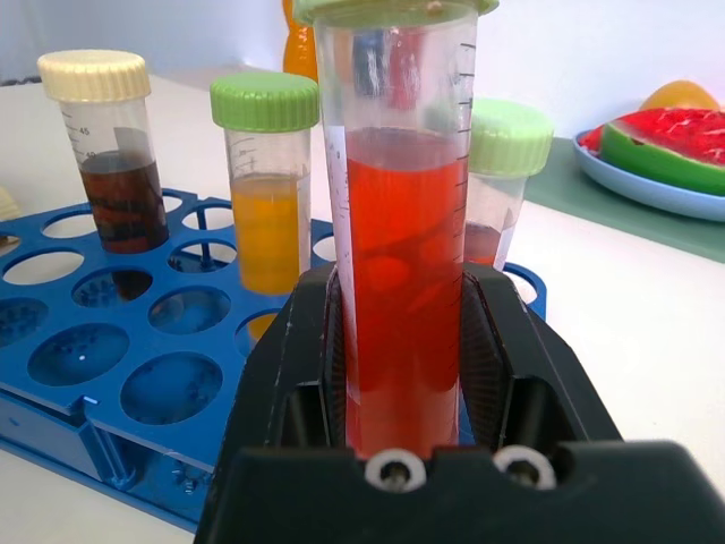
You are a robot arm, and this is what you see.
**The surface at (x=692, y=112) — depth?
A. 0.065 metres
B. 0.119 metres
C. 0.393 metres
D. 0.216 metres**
C

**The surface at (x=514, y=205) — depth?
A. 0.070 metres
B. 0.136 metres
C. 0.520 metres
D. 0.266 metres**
B

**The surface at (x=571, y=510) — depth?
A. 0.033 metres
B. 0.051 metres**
B

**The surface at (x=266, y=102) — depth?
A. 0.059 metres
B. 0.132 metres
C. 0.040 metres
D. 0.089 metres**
B

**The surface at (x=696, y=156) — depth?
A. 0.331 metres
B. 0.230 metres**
A

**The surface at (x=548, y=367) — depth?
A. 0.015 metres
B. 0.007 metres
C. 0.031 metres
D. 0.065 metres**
D

